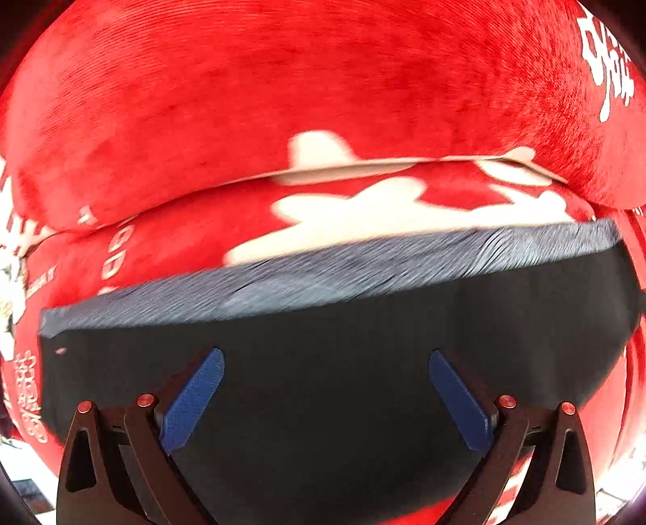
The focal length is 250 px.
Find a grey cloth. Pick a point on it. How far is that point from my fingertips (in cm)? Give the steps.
Where the fingertips would meet: pixel (324, 340), depth ~ 13.1 cm
Grey cloth: pixel (380, 267), depth ~ 16.5 cm
Forward = object depth - fingertip depth = 16.5 - 13.1 = 3.4 cm
Right of the fingertips ~ 3.7 cm
Down from the fingertips ~ -4.0 cm
Total distance = sqrt(forward**2 + right**2 + down**2) = sqrt(3.4**2 + 3.7**2 + (-4.0)**2) = 6.4 cm
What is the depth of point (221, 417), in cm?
14.4
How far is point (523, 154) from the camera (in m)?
0.151
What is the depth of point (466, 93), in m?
0.110
